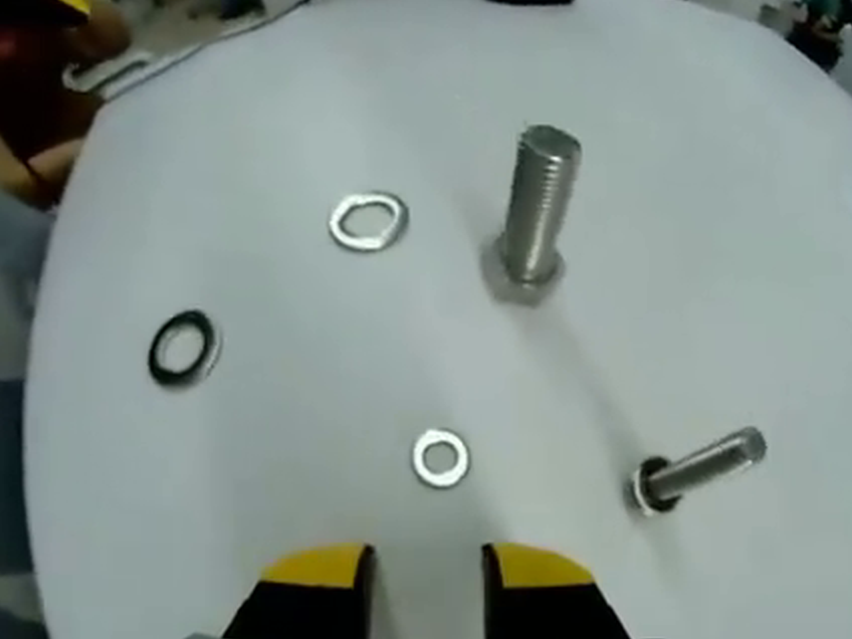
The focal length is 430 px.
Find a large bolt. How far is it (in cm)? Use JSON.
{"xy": [531, 207], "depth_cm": 12.4}
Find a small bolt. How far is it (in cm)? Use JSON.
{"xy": [696, 465], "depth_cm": 9.6}
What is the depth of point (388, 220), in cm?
18.4
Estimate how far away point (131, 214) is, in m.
0.204
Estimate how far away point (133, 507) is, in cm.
13.3
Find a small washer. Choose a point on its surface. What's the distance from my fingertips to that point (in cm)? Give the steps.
Where the fingertips would meet: pixel (424, 554), depth ≈ 12.5 cm
Small washer: pixel (443, 459), depth ≈ 13.8 cm
Ahead = object depth - fingertip depth = 13.8 - 12.5 = 1.3 cm
Right of the fingertips ≈ 0.6 cm
Down from the fingertips ≈ -2.9 cm
Total distance = sqrt(ahead^2 + right^2 + down^2) = sqrt(1.3^2 + 0.6^2 + (-2.9)^2) = 3.2 cm
